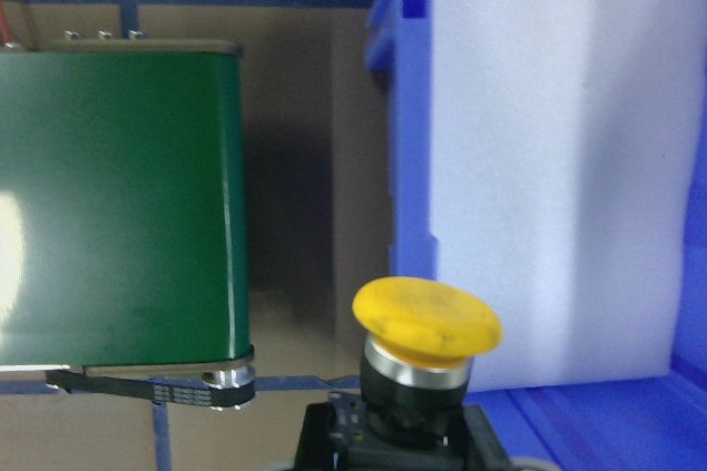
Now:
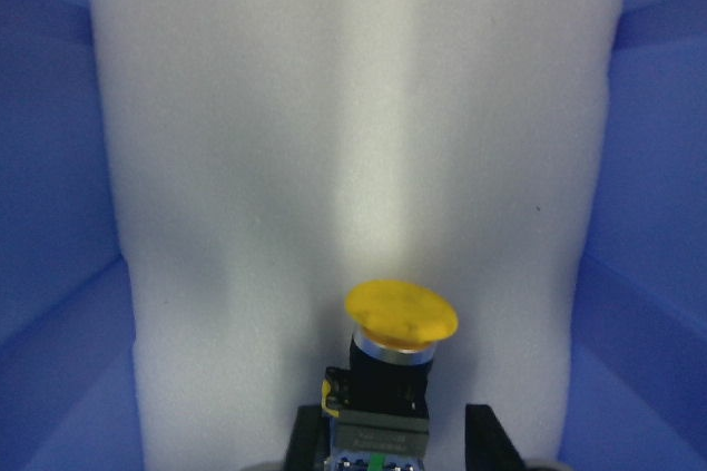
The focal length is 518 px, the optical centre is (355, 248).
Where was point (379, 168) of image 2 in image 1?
[563, 132]
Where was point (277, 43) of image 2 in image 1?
[504, 55]
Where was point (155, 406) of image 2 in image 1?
hidden
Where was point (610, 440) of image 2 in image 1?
out of view
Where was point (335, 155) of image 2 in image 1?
[536, 124]
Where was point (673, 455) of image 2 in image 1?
out of view
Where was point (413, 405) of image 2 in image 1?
moved
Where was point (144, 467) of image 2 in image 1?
hidden
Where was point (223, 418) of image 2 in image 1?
hidden
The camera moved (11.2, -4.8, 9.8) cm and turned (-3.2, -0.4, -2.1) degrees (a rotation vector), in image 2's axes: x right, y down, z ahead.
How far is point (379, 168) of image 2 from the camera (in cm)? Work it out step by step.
Match in image 1: (563, 132)
Lens distortion: small
Corrected for the turn = (563, 132) rotated by (3.2, 0.4, 2.1) degrees = (575, 109)
Parallax in x = 575 - 379 = 196 px
Pixels from centre = 575 - 355 = 220 px
Depth = (focal length * move right - pixels from centre * move ahead) / parallax = (518 * 11.2 - 220 * 9.8) / 196 = (5801.6 - 2156) / 196 = 3645.6 / 196 = 18.6 cm
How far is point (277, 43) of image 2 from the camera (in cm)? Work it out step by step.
Match in image 1: (504, 55)
Lens distortion: small
Corrected for the turn = (504, 55) rotated by (3.2, 0.4, 2.1) degrees = (519, 27)
Parallax in x = 519 - 277 = 242 px
Pixels from centre = 519 - 355 = 164 px
Depth = (focal length * move right - pixels from centre * move ahead) / parallax = (518 * 11.2 - 164 * 9.8) / 242 = (5801.6 - 1607.2) / 242 = 4194.4 / 242 = 17.3 cm
